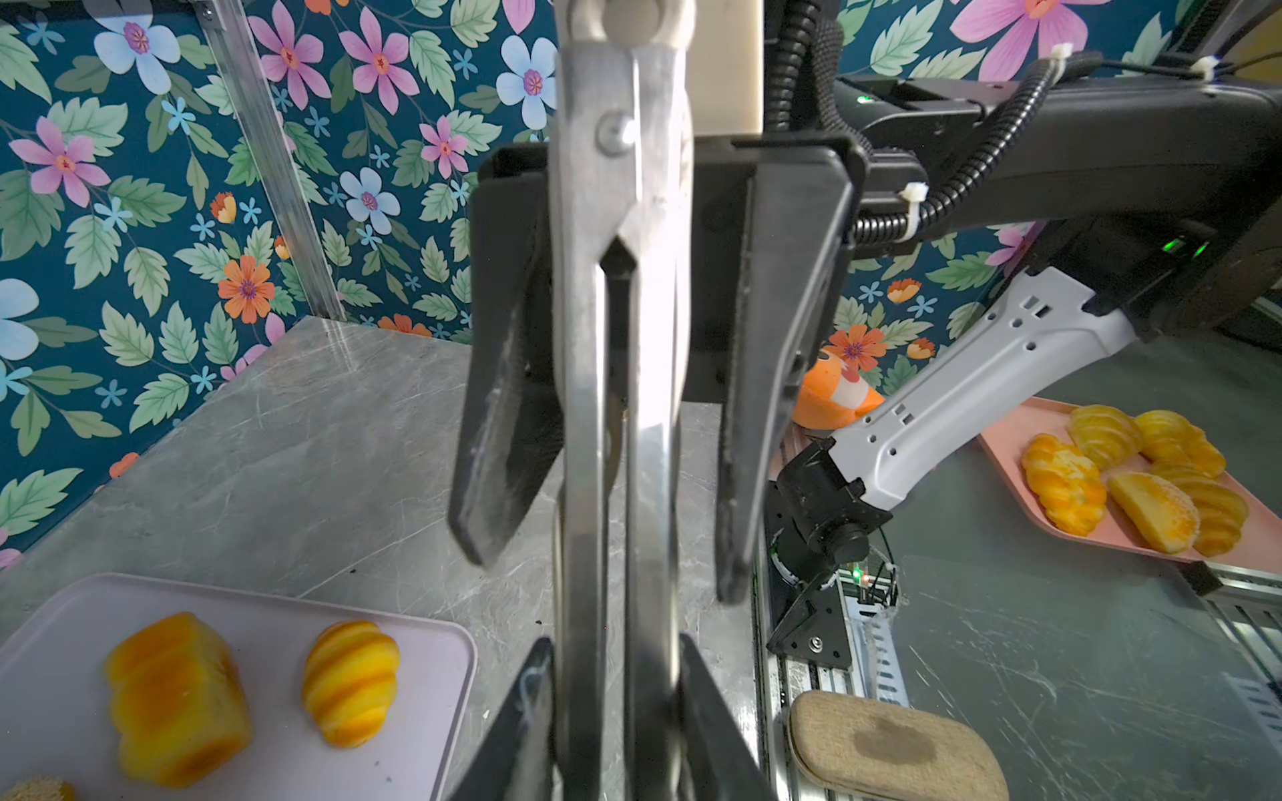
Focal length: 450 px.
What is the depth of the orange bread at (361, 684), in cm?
33.8
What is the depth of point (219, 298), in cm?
60.1
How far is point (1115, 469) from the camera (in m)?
0.609
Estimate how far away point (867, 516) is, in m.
0.389
